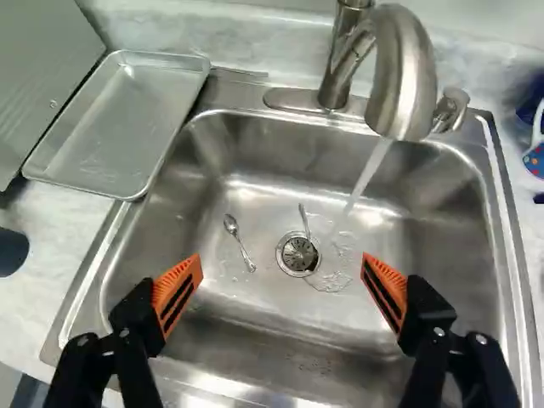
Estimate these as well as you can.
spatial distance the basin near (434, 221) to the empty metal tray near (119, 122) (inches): 25.5
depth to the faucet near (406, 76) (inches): 5.5
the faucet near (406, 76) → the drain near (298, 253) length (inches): 16.0
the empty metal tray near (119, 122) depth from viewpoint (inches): 14.6
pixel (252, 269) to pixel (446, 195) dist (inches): 16.9
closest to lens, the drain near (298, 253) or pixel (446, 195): pixel (446, 195)
